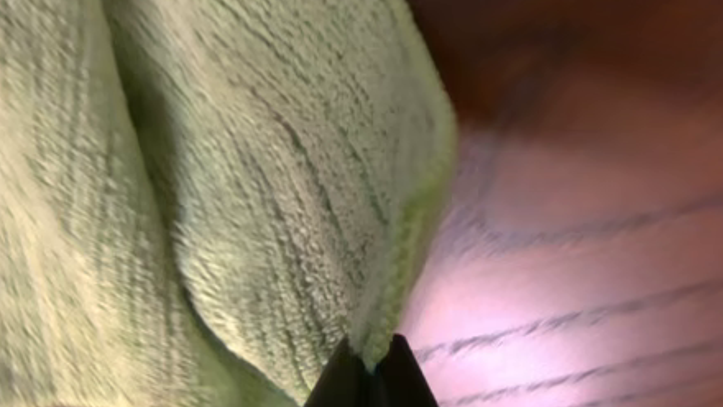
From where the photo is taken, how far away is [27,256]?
175 mm

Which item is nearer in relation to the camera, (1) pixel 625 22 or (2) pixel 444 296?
(1) pixel 625 22

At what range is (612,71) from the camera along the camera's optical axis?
12.4 cm

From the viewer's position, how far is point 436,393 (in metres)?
0.16

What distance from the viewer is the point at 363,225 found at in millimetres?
143

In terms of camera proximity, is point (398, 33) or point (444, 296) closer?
point (398, 33)

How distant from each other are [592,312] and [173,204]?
0.12 m

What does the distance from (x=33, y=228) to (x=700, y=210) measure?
0.19 m

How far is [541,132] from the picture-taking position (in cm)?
13.3

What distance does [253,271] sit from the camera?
155 mm

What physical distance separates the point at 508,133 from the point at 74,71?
121 millimetres

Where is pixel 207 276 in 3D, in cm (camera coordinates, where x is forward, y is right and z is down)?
(16.0, -4.6, 2.2)

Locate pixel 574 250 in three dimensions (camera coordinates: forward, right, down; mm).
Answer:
(139, 55, 12)

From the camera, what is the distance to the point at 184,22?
14.4 centimetres

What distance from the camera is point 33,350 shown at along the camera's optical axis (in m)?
0.19

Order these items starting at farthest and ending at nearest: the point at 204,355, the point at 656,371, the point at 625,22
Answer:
1. the point at 204,355
2. the point at 656,371
3. the point at 625,22

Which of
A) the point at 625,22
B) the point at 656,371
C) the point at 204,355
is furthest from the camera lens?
the point at 204,355

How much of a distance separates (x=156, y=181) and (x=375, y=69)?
0.249 ft

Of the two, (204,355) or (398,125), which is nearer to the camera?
(398,125)

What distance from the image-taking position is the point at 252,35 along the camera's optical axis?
139mm

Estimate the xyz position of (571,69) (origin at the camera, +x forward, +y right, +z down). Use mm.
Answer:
(127, 51, -32)

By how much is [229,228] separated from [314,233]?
0.03m
